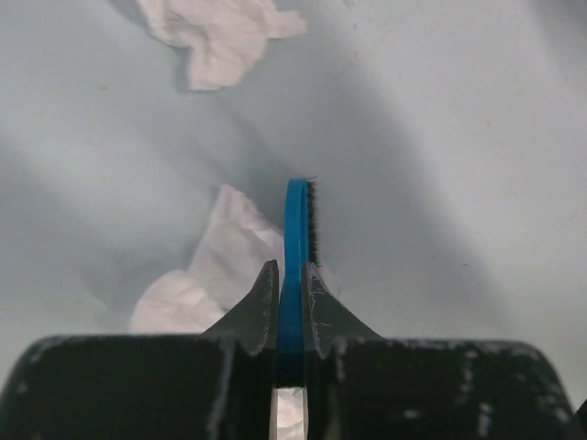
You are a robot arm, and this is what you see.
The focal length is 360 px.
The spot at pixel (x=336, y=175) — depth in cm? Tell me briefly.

It's 24.9 cm away.

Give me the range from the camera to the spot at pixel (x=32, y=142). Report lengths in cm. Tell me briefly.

19.2 cm or so.

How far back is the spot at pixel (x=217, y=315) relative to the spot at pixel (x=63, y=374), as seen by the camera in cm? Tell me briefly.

About 19.8 cm further away.

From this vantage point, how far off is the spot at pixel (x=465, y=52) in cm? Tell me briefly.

It's roughly 27.4 cm from the lens.

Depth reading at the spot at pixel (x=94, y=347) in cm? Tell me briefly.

Roughly 3.5 cm.

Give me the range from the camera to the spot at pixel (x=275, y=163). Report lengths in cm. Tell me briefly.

23.5 cm from the camera.

